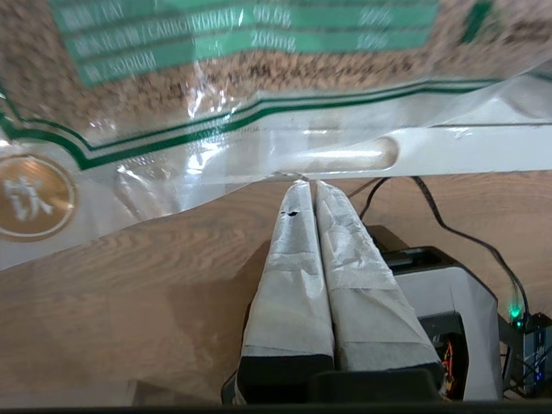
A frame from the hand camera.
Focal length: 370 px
depth from camera for the surface at (546, 200)
Report lengths in cm. Format: JSON
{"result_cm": 92.3}
Depth to the surface at (69, 342), please. Report lengths in cm. Format: JSON
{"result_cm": 85.8}
What's the camera's distance to the surface at (242, 201)? Report lengths in cm. Format: JSON
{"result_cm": 80.0}
Does the surface at (389, 194) sit beyond the 200cm mark from the camera? Format: JSON
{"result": false}
Work out how far the surface at (24, 358) is from the camera's viewpoint. Report lengths in cm. Format: JSON
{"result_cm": 85.7}
Find the real distance, not the image one, between the surface at (69, 342) and the surface at (230, 237). Report lengths in cm. Format: JSON
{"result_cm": 44.9}
How much distance separates the camera from the surface at (549, 213)? Report lengths in cm. Format: JSON
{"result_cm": 93.8}
For the log: distance between the surface at (24, 358) and the surface at (389, 194)? Report lengths in cm. Format: JSON
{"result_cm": 91.4}
